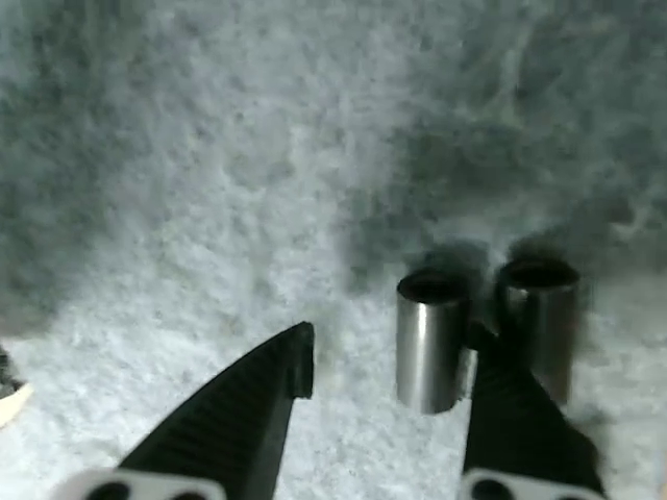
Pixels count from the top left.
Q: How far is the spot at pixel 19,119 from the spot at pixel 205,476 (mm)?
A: 109 mm
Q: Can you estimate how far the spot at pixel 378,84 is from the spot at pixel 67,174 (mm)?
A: 90 mm
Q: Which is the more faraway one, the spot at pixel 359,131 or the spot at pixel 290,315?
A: The spot at pixel 290,315
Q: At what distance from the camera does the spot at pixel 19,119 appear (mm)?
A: 127 mm
